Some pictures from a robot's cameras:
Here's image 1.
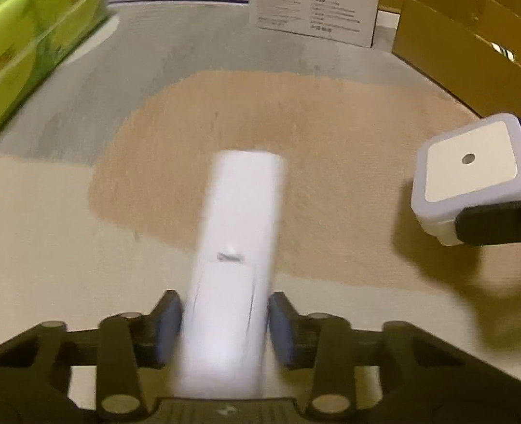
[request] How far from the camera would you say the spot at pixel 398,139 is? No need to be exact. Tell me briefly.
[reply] The spot at pixel 398,139 sits about 25 centimetres away.
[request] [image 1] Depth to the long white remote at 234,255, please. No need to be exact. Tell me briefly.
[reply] The depth is 17 centimetres.
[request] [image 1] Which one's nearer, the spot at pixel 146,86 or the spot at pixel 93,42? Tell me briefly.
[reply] The spot at pixel 146,86 is nearer.
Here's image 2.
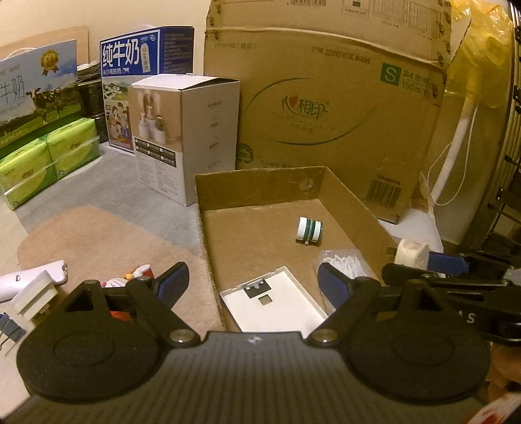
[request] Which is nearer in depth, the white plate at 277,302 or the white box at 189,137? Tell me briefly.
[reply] The nearer one is the white plate.
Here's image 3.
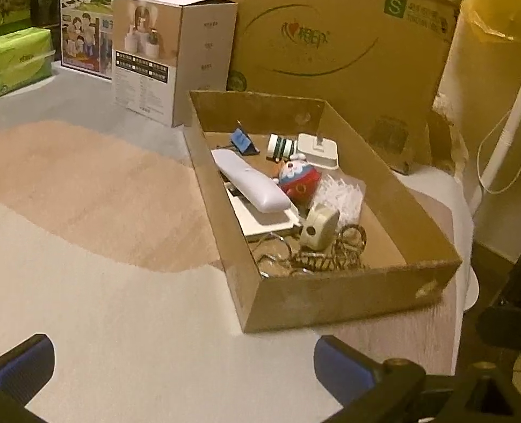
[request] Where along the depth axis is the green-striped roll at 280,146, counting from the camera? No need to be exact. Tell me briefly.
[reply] Approximately 52 centimetres.
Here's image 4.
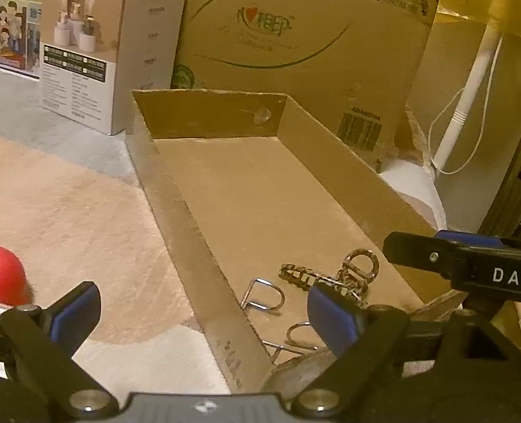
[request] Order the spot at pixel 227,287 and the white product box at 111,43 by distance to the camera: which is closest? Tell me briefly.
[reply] The closer one is the spot at pixel 227,287.
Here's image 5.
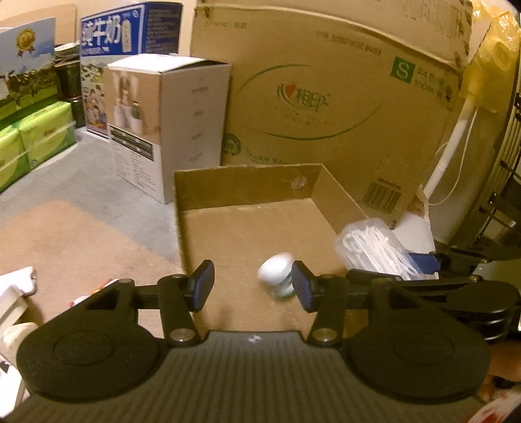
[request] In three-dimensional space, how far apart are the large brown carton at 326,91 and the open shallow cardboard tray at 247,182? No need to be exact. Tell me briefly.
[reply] approx 16 centimetres
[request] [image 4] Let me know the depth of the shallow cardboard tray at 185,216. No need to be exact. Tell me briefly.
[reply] 27 centimetres, roughly.
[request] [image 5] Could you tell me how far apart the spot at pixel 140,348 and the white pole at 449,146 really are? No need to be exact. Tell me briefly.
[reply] ~90 centimetres
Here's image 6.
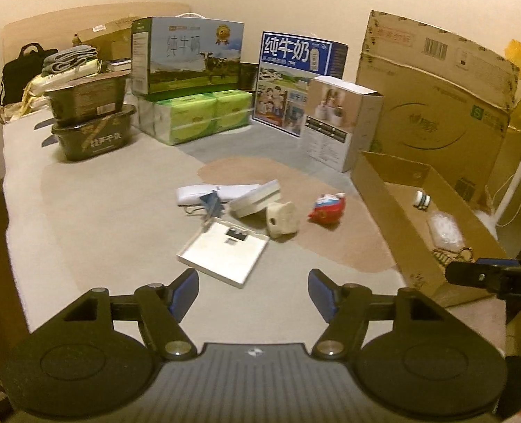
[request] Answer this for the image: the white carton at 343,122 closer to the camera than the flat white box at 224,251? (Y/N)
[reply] N
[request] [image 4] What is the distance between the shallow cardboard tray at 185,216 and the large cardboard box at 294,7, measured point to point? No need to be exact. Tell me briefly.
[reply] It's about 32 centimetres.
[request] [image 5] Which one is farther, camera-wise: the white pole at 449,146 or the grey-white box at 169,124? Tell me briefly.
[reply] the white pole
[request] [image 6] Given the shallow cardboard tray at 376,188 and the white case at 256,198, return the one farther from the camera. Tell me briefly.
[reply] The shallow cardboard tray is farther.
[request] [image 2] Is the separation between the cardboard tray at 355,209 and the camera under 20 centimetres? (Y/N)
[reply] N
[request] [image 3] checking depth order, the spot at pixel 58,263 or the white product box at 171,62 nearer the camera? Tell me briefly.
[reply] It looks like the spot at pixel 58,263 is nearer.
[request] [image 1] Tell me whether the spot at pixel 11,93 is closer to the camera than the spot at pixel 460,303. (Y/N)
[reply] N
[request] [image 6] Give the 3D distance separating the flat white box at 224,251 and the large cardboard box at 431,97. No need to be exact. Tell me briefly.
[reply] 54 centimetres
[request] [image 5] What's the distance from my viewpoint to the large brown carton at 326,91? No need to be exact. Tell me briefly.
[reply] Around 28 centimetres.
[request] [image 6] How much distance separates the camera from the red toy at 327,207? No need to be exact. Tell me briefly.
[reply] About 37 centimetres from the camera.
